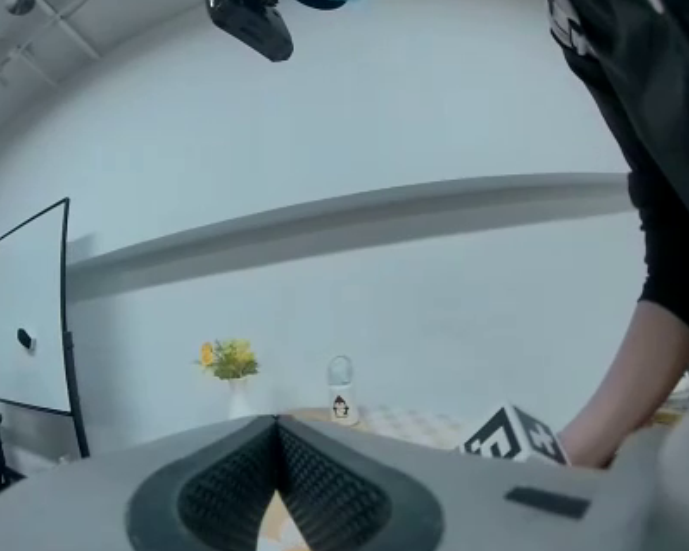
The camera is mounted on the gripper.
**Question:** Say the depth of the surface at [213, 178]. In inches, please.
**Answer:** 34.2 in

**Question:** Is the surface at [489, 230] set back farther from the camera than the surface at [232, 152]? Yes or no?
**Answer:** yes

**Question:** Let me know the depth of the surface at [493, 334]. In inches, please.
**Answer:** 39.5 in

